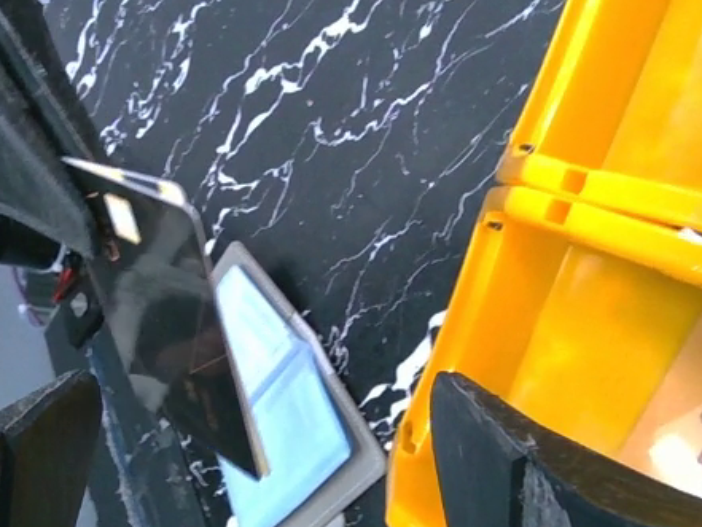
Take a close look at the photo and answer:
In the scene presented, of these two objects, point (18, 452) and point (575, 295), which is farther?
point (575, 295)

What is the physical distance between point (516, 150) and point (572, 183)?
1.91 inches

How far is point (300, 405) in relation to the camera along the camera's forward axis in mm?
361

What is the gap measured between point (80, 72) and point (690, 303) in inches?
21.80

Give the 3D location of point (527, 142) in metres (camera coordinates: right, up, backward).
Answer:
(0.065, 0.045, -0.266)

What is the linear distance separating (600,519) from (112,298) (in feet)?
0.43

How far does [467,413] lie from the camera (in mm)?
121

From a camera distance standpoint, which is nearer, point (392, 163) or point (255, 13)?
point (392, 163)

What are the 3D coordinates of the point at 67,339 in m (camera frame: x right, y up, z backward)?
(-0.243, -0.065, -0.570)

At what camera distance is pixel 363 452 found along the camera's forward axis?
13.20 inches

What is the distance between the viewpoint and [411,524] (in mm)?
227

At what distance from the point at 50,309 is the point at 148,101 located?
21.3 centimetres

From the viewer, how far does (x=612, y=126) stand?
278mm

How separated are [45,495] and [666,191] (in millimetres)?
167

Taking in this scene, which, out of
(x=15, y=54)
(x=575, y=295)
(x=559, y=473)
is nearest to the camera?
(x=559, y=473)

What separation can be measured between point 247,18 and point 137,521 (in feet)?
1.15

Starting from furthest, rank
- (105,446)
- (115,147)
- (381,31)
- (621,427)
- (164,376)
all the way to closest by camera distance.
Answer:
(115,147)
(105,446)
(381,31)
(621,427)
(164,376)

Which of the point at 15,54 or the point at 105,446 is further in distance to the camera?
the point at 105,446

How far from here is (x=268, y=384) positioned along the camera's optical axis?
38.1cm

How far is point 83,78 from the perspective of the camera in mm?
616

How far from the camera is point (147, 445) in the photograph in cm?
47.0

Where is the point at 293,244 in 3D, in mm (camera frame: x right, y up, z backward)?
(-34, 10, -398)

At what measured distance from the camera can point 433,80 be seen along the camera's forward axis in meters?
0.35
